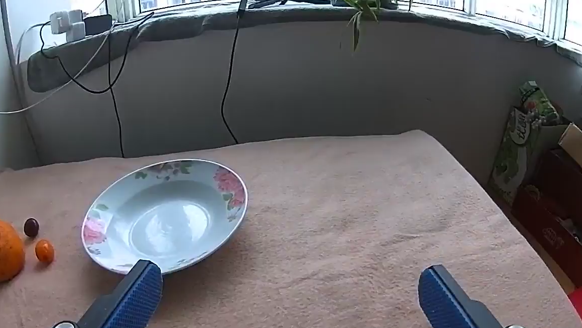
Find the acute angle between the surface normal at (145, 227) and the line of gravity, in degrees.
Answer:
3 deg
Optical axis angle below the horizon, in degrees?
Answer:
30 deg
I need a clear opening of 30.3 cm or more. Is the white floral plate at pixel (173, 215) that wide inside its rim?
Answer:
No
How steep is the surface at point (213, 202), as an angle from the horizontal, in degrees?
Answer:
29 deg
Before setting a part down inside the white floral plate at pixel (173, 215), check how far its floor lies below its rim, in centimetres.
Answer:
2.7 cm
